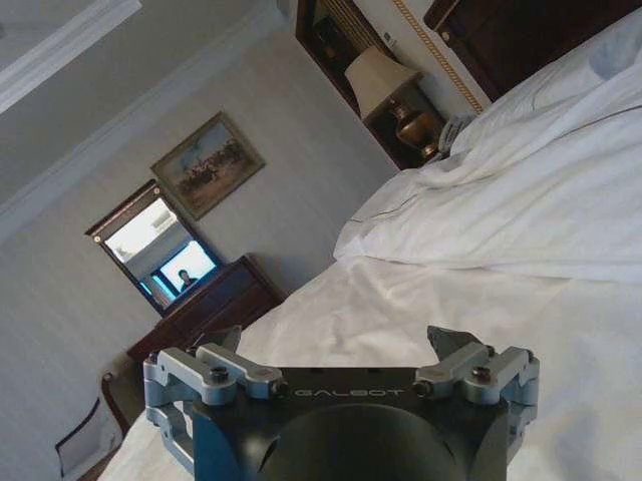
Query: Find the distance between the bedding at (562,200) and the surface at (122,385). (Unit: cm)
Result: Close to 318.9 cm.
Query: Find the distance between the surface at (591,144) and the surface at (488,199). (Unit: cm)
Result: Close to 14.3 cm.
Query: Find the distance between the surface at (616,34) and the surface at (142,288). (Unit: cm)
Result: Close to 340.1 cm.
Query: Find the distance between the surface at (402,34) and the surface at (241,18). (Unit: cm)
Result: Close to 184.9 cm.
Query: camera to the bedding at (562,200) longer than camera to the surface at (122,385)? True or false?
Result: false
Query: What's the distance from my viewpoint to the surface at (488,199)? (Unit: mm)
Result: Depth: 536 mm.
